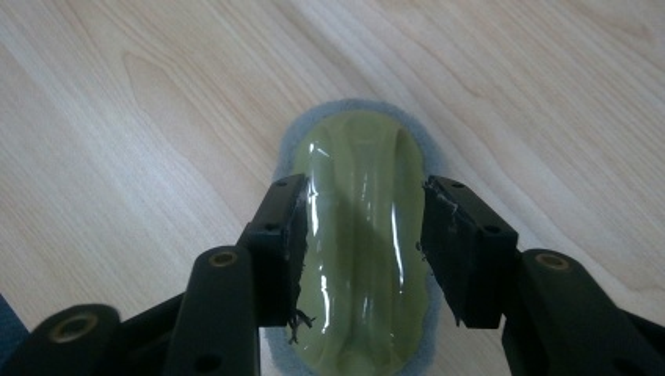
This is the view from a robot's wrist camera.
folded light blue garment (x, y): Can't see any folded light blue garment.
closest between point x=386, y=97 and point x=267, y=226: Point x=267, y=226.
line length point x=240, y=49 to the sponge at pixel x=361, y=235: 0.124 meters.
